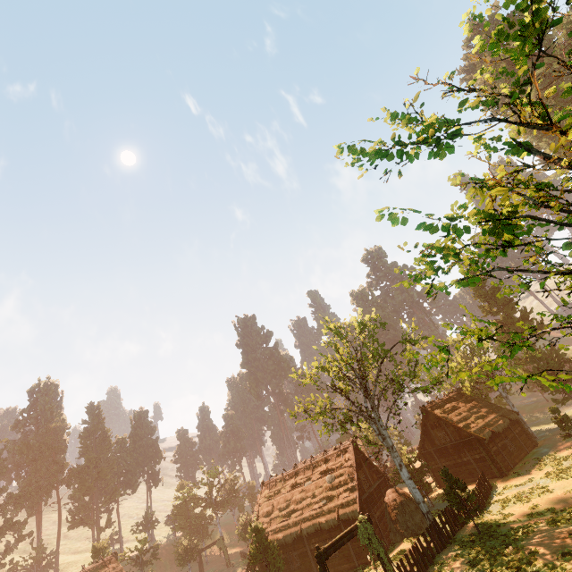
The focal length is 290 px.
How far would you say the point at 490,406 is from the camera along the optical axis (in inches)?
1330

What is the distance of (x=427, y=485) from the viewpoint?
29.1m

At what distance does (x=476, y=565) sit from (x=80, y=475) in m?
74.4

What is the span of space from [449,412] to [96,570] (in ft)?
142

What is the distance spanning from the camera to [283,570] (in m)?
25.6

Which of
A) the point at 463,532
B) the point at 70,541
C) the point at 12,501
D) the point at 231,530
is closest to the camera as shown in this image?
the point at 463,532

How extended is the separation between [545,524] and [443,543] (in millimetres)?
5672

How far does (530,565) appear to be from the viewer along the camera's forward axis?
1232 cm

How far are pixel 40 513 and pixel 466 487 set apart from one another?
7687 centimetres

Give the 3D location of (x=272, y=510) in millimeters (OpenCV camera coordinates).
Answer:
(-1408, 22841, 29062)

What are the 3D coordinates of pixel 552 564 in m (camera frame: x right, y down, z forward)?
(10.94, 11.42, 11.73)

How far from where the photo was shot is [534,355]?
3584cm

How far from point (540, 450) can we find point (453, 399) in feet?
27.9

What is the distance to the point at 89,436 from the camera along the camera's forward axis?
6694cm

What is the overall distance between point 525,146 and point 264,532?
1283 inches

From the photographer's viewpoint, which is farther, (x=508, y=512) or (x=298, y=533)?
(x=298, y=533)

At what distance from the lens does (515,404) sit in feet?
196

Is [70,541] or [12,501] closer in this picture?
[12,501]

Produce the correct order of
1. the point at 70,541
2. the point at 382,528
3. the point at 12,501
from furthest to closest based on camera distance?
the point at 70,541 → the point at 12,501 → the point at 382,528

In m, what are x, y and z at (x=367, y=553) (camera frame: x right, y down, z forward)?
(6.43, 21.06, 22.50)

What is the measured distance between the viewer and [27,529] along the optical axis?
252 feet

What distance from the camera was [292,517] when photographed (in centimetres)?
2648

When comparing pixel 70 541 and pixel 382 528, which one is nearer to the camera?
pixel 382 528
